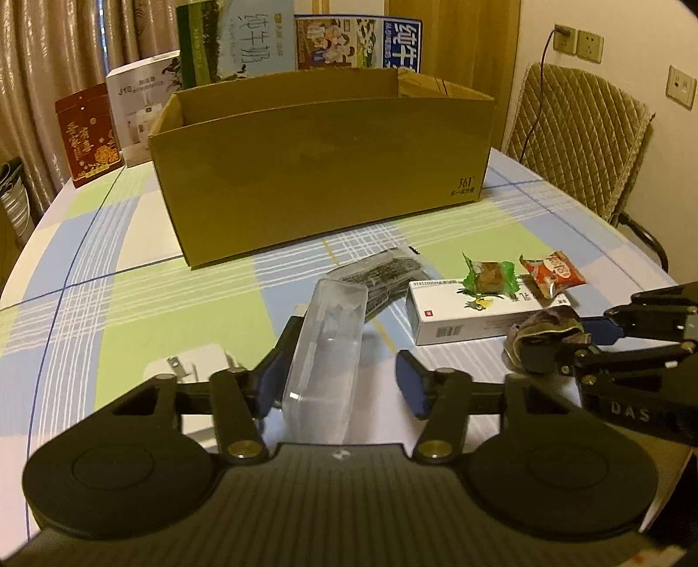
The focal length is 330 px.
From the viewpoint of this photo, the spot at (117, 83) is 0.37 metres away.
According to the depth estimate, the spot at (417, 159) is 0.30 metres from the camera.
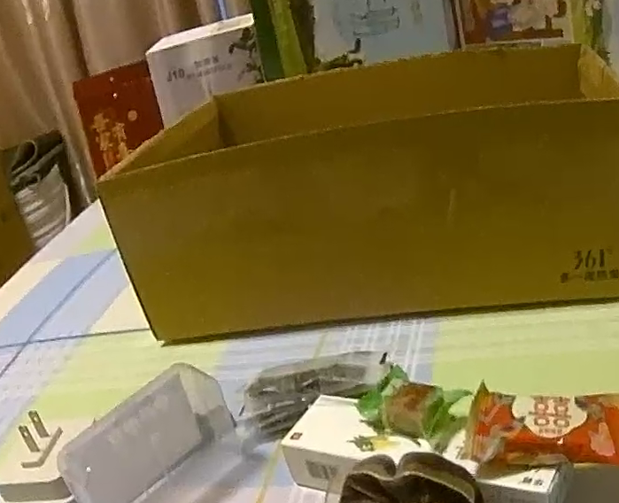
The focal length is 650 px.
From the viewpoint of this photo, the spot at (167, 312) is 0.47 metres away.
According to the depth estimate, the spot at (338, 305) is 0.43 metres from the camera.
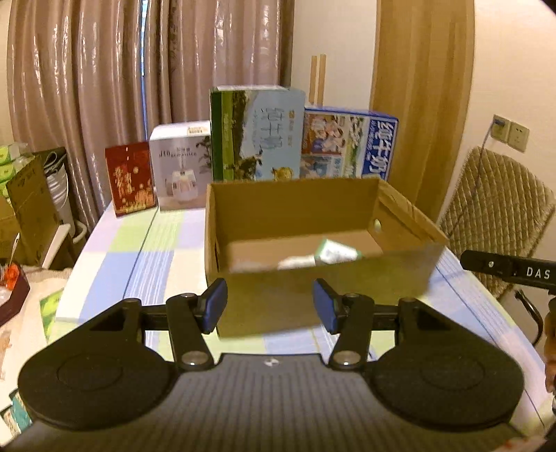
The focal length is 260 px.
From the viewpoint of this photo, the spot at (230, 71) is 1.24 metres away.
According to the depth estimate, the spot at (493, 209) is 0.67 metres from the camera.
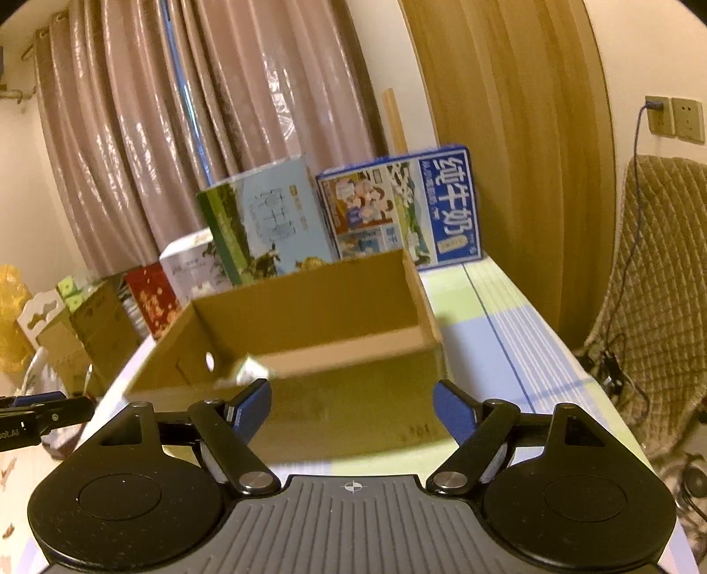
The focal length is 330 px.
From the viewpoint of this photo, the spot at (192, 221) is 1.48 metres away.
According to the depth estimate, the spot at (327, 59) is 1.16 metres from the camera.
